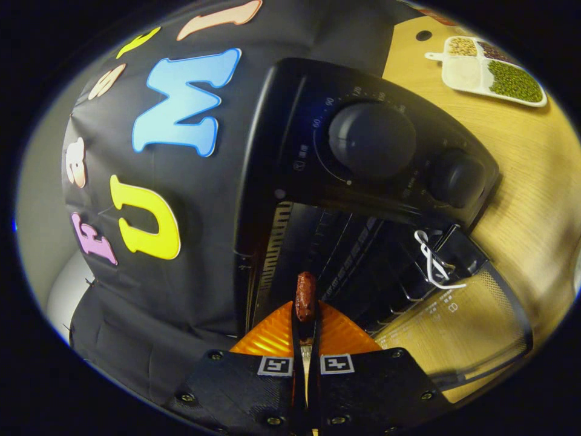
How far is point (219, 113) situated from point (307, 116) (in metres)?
0.416

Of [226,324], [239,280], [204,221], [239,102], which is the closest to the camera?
[239,280]

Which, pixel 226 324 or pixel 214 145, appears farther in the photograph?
pixel 226 324

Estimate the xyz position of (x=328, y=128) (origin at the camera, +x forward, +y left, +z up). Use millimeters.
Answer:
(71, -15, 42)

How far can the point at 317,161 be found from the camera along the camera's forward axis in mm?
80

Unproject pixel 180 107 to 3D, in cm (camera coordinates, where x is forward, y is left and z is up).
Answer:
(34.6, 27.6, 30.9)

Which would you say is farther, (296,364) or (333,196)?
(333,196)

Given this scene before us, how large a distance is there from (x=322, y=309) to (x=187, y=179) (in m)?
0.473

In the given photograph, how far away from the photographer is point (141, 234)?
51.8cm

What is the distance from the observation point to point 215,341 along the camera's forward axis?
30.42 inches

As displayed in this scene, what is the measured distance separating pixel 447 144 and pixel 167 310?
3.764 ft

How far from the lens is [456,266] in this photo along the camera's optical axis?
0.328ft

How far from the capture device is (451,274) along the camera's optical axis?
98mm

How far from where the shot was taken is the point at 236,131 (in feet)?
1.275

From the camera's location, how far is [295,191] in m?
0.089

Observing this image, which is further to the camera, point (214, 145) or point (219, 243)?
point (219, 243)

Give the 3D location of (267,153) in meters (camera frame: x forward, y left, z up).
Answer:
(0.076, 0.010, 0.030)

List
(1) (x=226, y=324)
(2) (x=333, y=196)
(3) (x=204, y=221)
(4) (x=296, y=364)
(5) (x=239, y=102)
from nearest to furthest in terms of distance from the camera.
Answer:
(4) (x=296, y=364) < (2) (x=333, y=196) < (5) (x=239, y=102) < (3) (x=204, y=221) < (1) (x=226, y=324)

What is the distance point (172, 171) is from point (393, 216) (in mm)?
515

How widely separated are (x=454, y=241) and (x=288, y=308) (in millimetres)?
138

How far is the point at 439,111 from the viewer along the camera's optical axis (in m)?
0.065

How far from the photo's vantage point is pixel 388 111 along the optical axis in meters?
0.060

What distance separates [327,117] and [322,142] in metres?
0.012
